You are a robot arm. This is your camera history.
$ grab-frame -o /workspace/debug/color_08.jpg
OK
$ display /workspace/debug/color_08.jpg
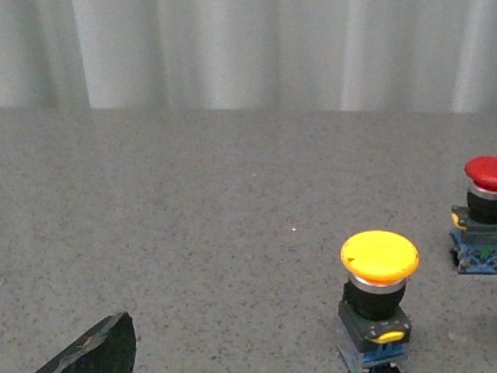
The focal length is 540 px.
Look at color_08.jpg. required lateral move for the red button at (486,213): Right.
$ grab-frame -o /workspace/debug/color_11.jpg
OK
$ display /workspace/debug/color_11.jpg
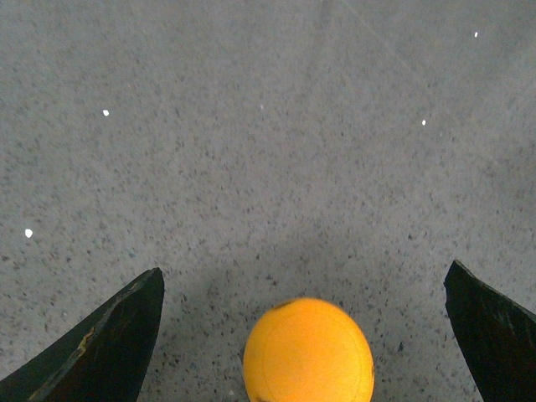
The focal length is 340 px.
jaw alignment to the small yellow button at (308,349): 2 millimetres to the right and 10 millimetres down.
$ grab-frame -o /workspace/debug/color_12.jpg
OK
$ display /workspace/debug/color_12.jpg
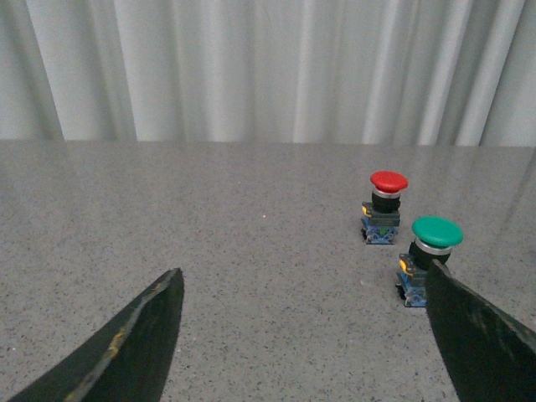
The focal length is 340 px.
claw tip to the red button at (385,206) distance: 277 millimetres.
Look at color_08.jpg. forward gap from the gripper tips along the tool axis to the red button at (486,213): 228 millimetres.
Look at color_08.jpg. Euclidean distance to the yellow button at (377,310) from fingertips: 168 millimetres.
